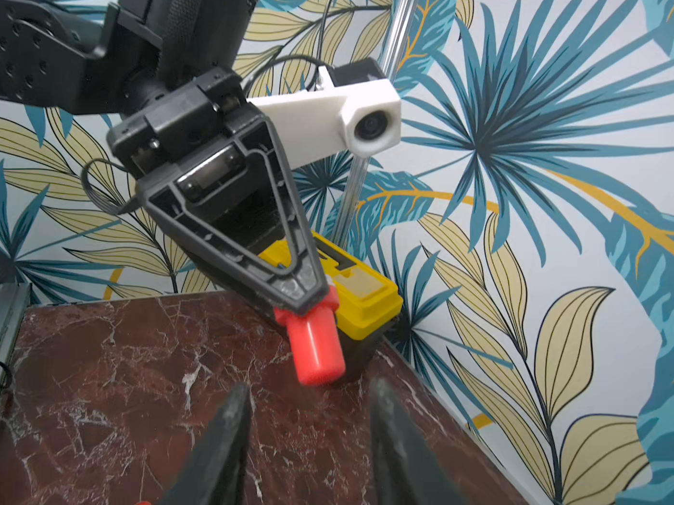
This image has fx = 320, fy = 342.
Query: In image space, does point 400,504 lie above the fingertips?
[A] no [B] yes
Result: [A] no
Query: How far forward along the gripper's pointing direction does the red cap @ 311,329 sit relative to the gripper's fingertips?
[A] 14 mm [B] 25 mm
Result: [B] 25 mm
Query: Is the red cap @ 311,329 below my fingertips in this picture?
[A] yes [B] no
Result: [B] no
